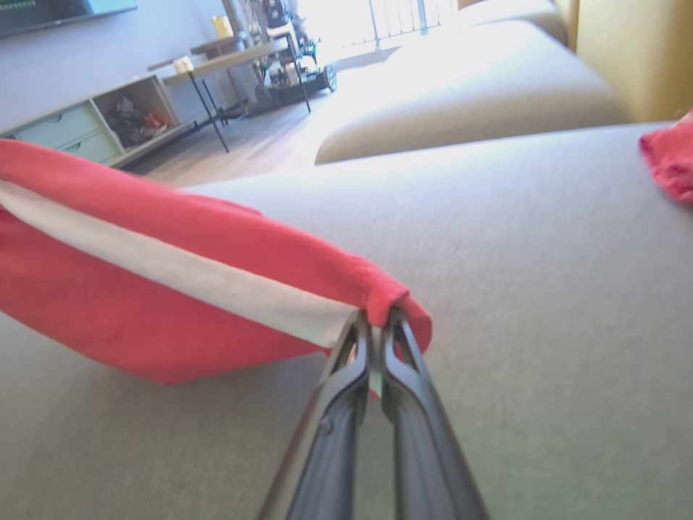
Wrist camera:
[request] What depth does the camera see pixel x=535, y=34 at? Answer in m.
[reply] 1.037
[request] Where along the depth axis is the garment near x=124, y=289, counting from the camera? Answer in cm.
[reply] 19.1
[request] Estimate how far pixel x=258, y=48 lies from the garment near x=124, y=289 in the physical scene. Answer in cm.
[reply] 249.5
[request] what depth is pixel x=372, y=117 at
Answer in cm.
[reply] 72.2
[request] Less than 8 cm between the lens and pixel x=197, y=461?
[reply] no
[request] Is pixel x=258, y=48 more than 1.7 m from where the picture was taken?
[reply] yes
